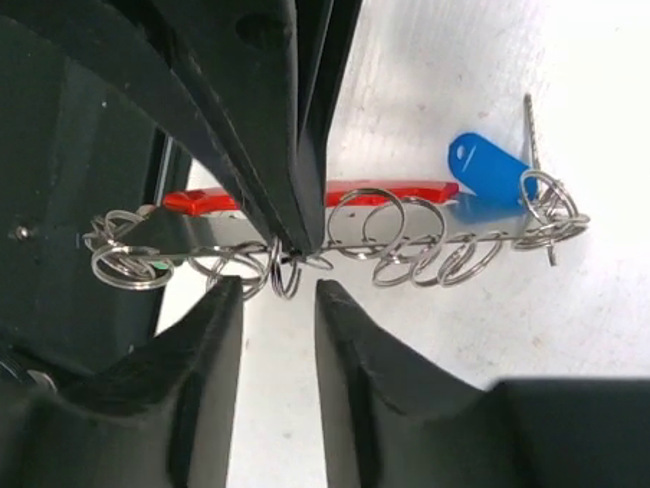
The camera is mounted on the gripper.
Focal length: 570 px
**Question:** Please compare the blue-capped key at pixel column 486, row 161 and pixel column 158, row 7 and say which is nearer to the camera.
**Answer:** Pixel column 158, row 7, by the look of it.

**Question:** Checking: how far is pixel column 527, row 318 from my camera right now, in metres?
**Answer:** About 0.270 metres.

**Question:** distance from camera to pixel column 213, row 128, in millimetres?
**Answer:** Roughly 108 millimetres.

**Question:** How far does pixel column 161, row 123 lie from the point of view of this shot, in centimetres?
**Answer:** 10.7 centimetres from the camera.

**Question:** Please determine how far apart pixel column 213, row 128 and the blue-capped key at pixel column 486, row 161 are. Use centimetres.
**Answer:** That's roughly 16.8 centimetres.

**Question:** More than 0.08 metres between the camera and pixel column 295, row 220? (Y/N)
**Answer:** Y

